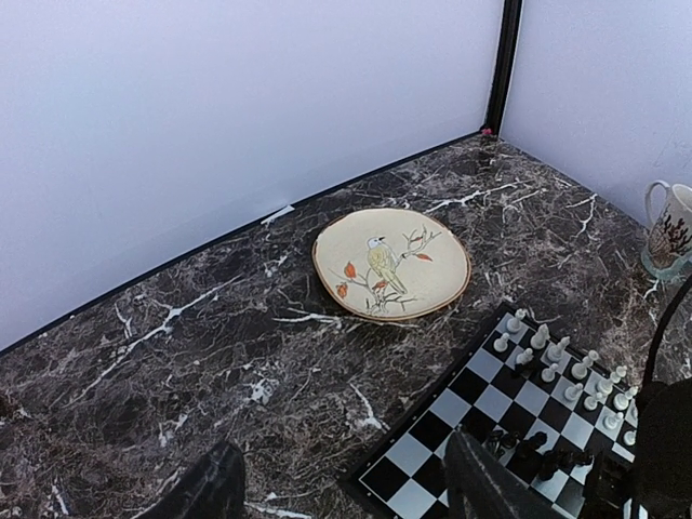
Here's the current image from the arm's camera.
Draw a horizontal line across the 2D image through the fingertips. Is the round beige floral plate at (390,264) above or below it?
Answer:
above
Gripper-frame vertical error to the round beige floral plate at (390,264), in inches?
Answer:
down: 4.3 inches
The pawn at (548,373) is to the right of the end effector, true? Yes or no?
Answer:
yes
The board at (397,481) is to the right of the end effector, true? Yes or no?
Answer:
yes
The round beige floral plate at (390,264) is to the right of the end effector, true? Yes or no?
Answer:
yes
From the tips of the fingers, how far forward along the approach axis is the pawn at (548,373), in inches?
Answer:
7.9 inches
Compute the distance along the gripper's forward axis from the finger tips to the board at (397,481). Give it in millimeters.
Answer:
118 millimeters
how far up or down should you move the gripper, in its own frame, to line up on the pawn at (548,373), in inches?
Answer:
down: 6.3 inches
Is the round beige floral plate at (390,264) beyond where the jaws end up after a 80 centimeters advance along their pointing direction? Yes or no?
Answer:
no
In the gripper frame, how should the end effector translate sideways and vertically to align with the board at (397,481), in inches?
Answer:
right: 1.9 inches and down: 8.0 inches
